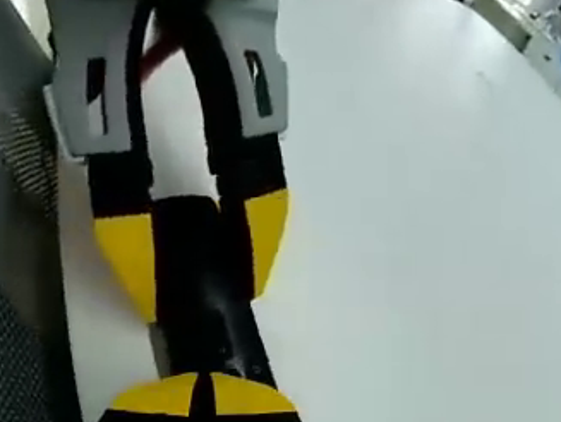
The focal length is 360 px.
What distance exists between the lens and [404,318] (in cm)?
19.2

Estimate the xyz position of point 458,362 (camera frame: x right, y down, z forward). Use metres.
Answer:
(0.114, 0.091, 0.190)

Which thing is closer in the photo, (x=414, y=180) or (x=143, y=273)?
(x=143, y=273)

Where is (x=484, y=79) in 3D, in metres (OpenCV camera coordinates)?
(0.345, -0.202, 0.497)

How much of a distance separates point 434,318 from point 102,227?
188 millimetres

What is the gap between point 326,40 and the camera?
0.349m

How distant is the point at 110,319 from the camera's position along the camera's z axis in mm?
135

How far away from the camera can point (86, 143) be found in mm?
109

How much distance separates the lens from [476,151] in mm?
334

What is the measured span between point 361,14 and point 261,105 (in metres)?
0.395

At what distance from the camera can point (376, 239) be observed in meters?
0.216

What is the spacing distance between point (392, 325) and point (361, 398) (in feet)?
0.149

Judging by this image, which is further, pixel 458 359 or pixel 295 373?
pixel 458 359

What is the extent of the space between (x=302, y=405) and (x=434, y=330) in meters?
0.096

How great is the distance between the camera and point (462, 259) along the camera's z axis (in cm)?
23.7

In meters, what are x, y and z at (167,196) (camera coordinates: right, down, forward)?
(-0.058, -0.007, 0.179)

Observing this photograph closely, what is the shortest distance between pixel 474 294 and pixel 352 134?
14.6 centimetres

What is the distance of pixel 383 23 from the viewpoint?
1.494ft

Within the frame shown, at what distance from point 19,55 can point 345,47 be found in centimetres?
30.7

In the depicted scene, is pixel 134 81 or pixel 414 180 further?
pixel 414 180

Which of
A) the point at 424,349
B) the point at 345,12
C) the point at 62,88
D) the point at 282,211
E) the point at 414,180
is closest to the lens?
the point at 62,88

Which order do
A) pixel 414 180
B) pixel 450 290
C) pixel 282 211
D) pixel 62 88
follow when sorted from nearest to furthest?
pixel 62 88 < pixel 282 211 < pixel 450 290 < pixel 414 180

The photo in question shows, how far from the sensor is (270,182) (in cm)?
14.8
